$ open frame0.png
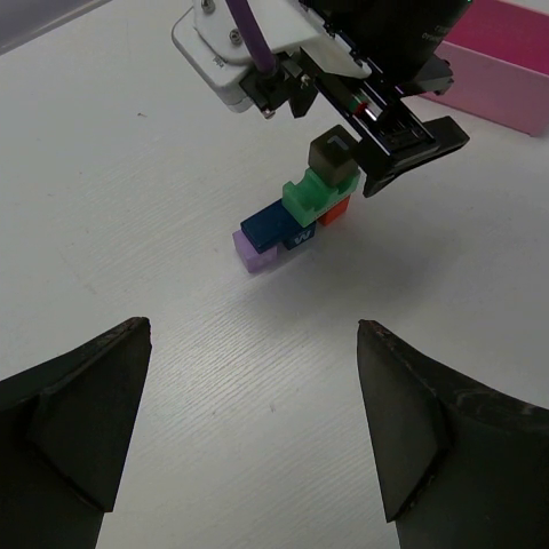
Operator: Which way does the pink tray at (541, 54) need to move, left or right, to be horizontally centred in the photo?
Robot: left
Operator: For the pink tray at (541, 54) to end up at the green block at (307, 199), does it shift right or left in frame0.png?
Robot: left
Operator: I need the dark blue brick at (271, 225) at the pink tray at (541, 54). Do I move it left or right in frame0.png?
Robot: right
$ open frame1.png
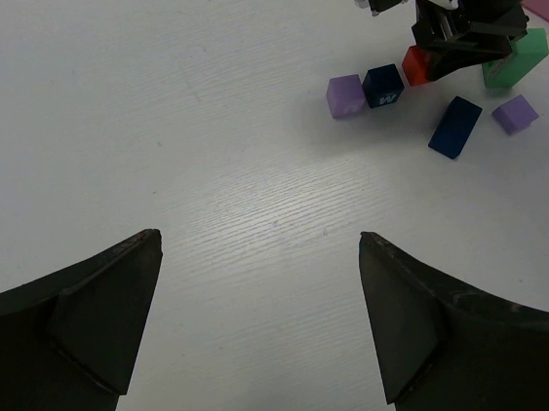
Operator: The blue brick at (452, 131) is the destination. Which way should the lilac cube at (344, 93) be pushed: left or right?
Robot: right
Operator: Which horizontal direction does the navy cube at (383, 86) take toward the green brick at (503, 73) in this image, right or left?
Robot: right
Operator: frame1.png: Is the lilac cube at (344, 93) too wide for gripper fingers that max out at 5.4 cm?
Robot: no
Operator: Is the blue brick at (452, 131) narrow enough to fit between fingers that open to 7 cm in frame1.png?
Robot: yes
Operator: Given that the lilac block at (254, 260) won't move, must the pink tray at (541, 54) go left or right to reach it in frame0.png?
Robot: left
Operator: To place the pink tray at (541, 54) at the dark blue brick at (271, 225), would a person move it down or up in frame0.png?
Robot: down
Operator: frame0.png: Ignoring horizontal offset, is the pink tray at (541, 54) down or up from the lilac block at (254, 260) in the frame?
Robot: up
